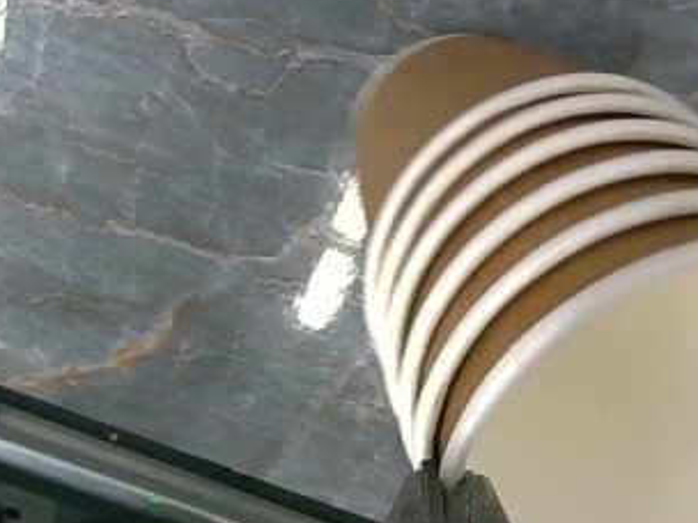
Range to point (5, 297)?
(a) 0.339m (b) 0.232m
(a) 0.339m
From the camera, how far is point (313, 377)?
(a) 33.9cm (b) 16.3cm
(a) 33.9cm
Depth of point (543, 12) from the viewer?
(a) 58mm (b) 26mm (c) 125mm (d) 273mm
(d) 273mm
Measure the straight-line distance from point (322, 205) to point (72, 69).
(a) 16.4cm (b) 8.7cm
(b) 8.7cm
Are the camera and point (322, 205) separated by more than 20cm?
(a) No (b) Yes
(b) Yes
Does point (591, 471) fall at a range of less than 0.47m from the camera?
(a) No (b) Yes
(b) Yes
